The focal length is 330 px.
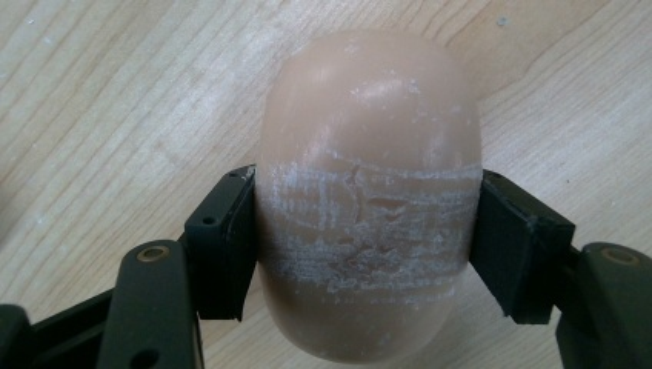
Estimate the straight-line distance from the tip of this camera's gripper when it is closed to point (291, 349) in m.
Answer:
0.057

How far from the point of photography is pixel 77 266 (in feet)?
0.374

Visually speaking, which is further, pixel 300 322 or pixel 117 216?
pixel 117 216

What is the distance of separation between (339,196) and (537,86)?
0.072m

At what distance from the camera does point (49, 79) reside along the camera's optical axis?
0.098 metres

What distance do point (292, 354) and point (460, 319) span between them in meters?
0.061

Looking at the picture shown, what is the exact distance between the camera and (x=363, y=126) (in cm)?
6.1

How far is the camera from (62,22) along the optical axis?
0.094 m

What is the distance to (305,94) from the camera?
65 millimetres

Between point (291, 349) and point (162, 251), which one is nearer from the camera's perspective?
point (162, 251)

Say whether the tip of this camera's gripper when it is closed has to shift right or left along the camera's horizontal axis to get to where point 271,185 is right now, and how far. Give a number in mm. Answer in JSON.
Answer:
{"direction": "left", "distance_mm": 21}

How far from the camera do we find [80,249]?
11.2cm

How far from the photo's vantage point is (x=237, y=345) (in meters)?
0.120

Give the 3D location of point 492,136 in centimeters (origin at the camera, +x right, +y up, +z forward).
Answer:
(4.9, 1.4, 9.8)

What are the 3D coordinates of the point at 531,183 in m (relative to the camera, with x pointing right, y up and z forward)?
(0.063, 0.000, 0.102)

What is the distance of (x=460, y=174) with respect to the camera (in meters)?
0.067

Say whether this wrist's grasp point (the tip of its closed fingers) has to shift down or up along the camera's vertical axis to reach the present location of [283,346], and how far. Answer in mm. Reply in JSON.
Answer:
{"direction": "down", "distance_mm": 51}

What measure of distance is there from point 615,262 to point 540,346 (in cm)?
7.5

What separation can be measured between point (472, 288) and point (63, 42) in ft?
0.483

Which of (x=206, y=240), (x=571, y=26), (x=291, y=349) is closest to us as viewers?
(x=206, y=240)

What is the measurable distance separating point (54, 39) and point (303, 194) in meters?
0.091

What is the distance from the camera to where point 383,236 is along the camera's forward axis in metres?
0.067

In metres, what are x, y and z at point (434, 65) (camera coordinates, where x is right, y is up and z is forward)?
(0.021, 0.023, 0.065)

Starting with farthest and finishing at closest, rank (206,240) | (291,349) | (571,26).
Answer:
1. (291,349)
2. (571,26)
3. (206,240)

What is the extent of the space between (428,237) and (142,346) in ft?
0.173

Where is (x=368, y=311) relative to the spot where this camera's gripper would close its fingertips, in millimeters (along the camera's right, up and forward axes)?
(0, -20, -40)

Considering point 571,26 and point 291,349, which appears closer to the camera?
point 571,26
